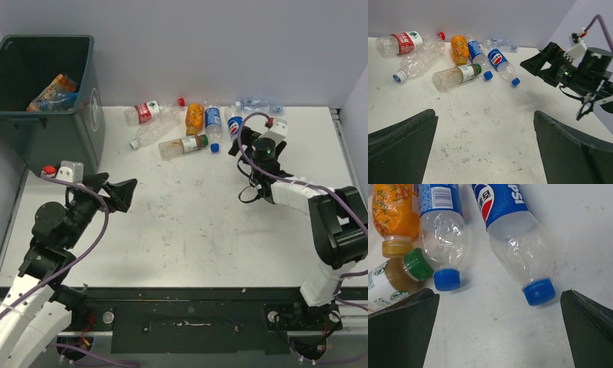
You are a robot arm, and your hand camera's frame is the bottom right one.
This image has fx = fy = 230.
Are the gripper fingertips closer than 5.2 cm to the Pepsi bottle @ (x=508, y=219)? No.
